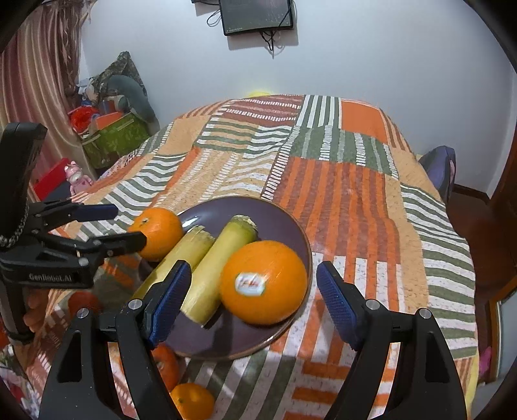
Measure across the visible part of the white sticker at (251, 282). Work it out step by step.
Physical size ~ 1.6 cm
Endpoints: (251, 272), (251, 296)
Size in the image = 296 - 272 = 24 px
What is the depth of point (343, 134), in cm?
34.9
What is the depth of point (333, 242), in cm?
19.9
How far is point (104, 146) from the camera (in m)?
1.08
